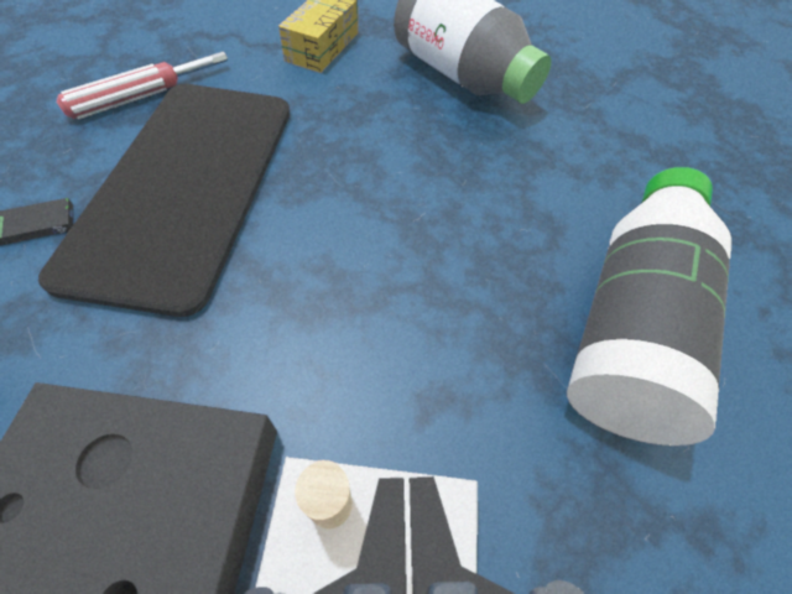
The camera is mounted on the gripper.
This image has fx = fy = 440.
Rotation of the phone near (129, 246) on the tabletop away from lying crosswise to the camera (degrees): 82
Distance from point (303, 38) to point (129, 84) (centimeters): 11.3
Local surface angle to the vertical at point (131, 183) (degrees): 90
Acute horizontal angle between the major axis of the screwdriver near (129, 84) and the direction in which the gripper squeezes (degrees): 37
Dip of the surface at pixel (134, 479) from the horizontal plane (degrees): 0
